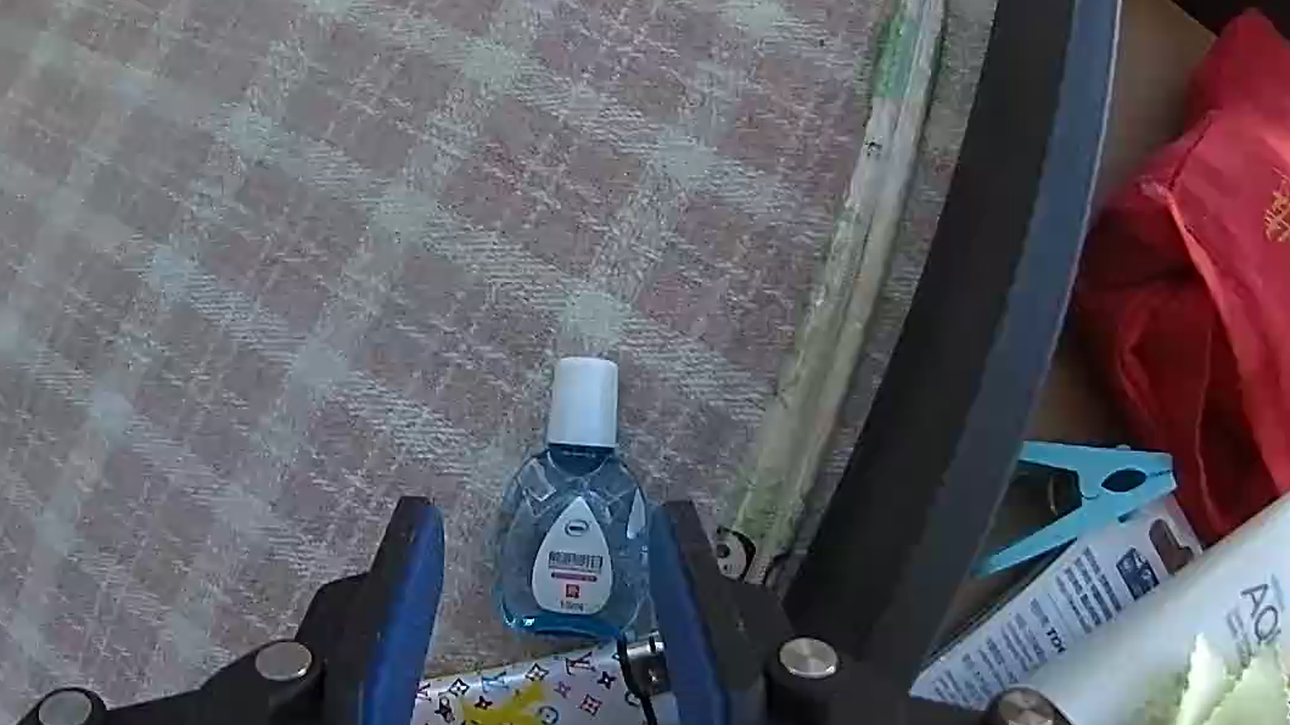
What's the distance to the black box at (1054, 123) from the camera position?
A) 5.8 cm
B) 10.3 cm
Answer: B
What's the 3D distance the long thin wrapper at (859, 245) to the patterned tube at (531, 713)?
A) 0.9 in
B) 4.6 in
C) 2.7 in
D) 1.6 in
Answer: B
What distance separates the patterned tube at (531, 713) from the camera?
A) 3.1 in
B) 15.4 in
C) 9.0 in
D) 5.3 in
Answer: D
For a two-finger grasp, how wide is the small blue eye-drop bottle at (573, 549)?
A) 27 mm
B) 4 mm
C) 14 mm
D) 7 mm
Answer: A
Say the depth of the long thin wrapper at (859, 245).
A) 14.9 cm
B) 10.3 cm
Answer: A
